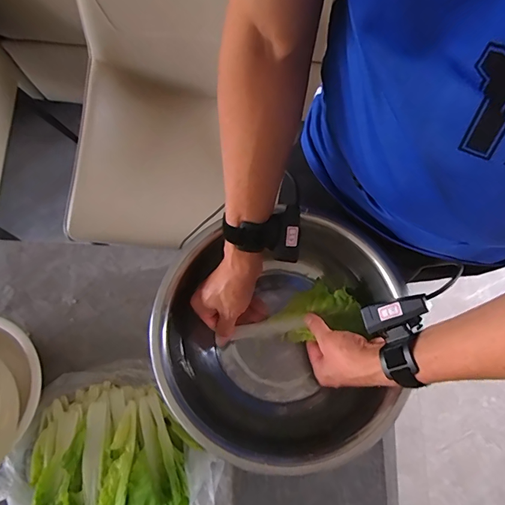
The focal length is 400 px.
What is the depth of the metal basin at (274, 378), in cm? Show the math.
Edges: (302, 210), (302, 474)
True size: about 35.4 cm
Size in the image = 474 - 210 = 264 px
Depth = focal length * true size / size in the image = 400 * 35.4 / 264 = 53.6 cm
